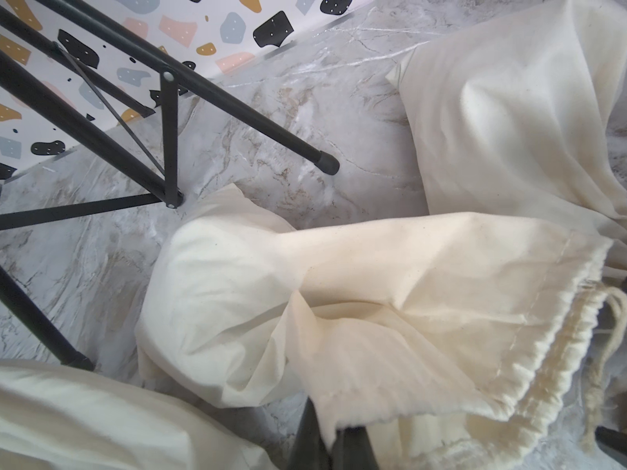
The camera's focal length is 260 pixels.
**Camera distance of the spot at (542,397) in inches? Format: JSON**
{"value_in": 3.8}

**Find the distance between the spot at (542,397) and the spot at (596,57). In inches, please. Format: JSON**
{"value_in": 7.2}

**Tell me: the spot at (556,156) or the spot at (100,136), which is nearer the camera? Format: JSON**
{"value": "spot at (556,156)"}

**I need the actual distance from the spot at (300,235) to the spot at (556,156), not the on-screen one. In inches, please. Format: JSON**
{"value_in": 6.3}

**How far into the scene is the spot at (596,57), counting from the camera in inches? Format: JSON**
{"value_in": 5.8}

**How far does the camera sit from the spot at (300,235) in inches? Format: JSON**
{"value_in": 6.3}

